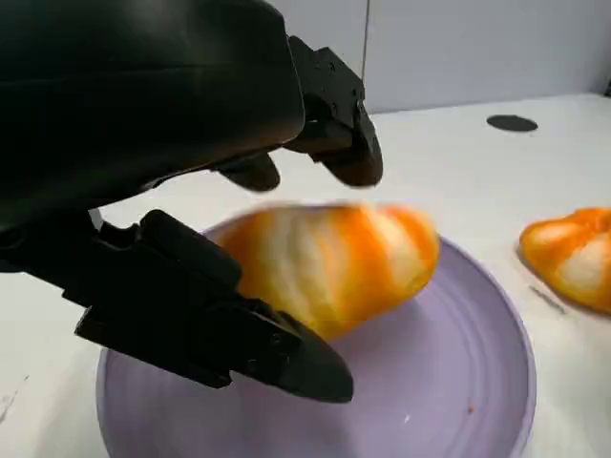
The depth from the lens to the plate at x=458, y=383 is seventeen centimetres.
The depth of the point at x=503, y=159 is thirty-four centimetres.
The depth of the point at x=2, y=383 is nineteen centimetres.
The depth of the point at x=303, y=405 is seventeen centimetres.
